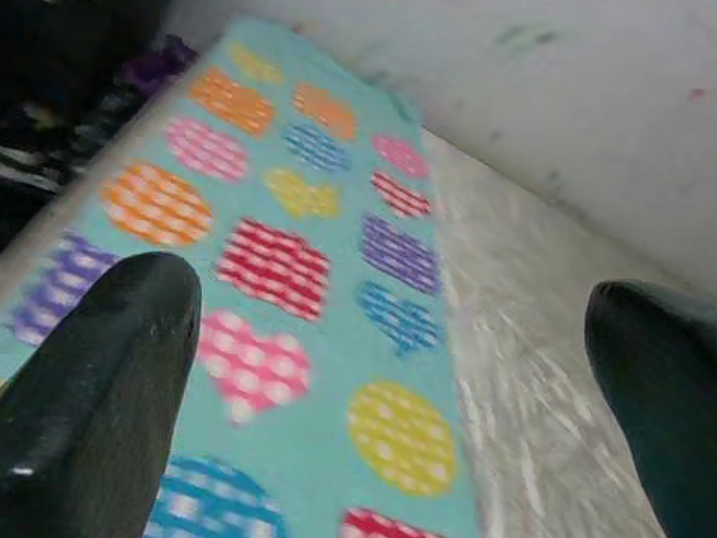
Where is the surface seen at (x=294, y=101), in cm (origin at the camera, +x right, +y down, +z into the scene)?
(-11.1, -29.2, 106.9)

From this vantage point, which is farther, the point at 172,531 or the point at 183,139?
the point at 183,139

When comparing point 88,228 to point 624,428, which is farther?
point 88,228

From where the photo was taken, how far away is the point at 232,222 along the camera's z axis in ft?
2.411

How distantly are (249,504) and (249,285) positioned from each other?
0.825 ft

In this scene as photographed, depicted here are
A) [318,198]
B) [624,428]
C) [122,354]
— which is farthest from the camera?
[318,198]

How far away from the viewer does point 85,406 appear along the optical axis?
2.44 inches

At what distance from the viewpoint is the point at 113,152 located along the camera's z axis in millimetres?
735

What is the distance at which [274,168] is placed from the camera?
34.55 inches

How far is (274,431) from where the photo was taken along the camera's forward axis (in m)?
0.546

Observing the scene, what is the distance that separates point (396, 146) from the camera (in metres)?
1.182

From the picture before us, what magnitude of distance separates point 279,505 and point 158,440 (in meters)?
0.443

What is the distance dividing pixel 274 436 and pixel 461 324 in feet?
1.253

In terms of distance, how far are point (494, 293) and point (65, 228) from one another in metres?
0.636

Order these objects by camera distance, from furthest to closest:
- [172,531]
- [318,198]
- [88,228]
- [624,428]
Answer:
[318,198]
[88,228]
[172,531]
[624,428]

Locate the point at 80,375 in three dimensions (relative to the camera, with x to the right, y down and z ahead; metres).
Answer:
(-0.029, 0.011, 0.065)

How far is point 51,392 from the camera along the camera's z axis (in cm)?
6.2

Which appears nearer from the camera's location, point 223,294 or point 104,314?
point 104,314

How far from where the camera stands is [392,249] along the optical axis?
895 millimetres

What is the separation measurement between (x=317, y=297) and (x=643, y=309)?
0.639 meters

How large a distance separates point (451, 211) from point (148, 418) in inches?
42.04

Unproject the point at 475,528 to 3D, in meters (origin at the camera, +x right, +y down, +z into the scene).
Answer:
(0.112, 0.247, 0.591)

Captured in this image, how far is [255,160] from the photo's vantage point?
0.860 m
